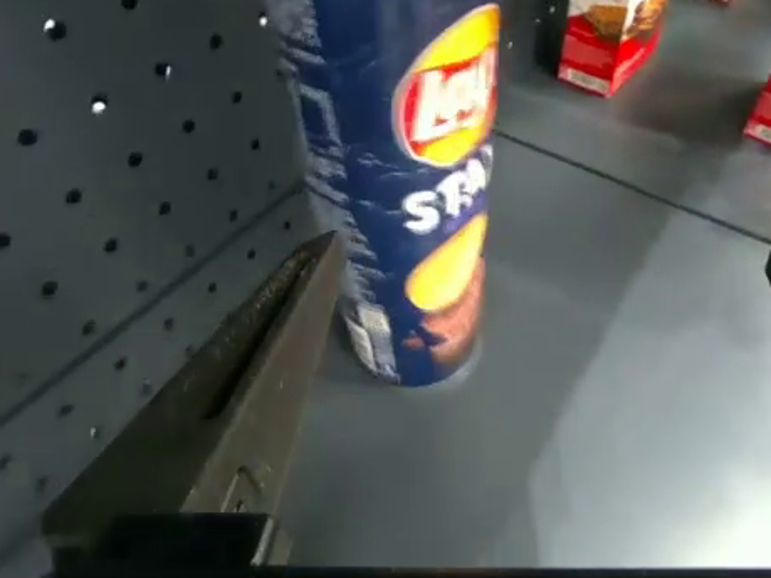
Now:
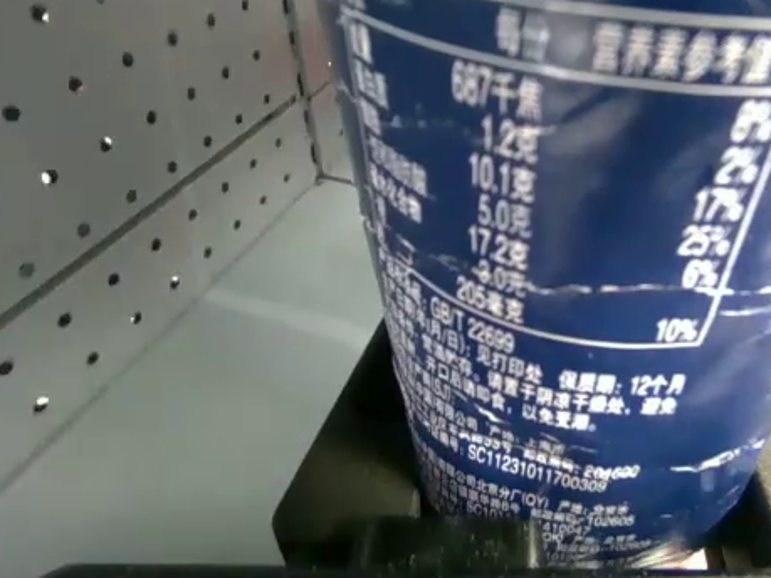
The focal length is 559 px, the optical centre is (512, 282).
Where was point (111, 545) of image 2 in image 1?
[317, 404]
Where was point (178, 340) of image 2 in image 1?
hidden
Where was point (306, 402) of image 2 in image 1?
hidden
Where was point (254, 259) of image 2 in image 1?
hidden
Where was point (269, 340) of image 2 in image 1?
hidden
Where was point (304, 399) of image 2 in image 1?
hidden
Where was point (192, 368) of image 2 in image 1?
hidden
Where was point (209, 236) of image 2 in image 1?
hidden
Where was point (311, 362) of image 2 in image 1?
hidden
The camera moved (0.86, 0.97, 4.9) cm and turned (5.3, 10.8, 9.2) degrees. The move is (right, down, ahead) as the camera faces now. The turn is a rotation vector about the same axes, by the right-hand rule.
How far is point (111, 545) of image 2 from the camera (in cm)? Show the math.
Match in image 1: (317, 404)
Lens distortion: small
Without the rotation = (317, 404) rotated by (-5.3, -10.8, -9.2) degrees = (211, 515)
Shift in x = 211 - 111 = 100 px
Pixels from centre = 211 - 512 = -301 px
Depth = (focal length · move right - pixels from centre · move ahead) / shift = (559 · 0.86 - (-301) · 4.9) / 100 = (480.74 - (-1474.9)) / 100 = 1955.64 / 100 = 19.6 cm
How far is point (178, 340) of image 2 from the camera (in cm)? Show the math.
Match in image 1: hidden, so can't triangulate
Estimated depth ≈ 25.6 cm
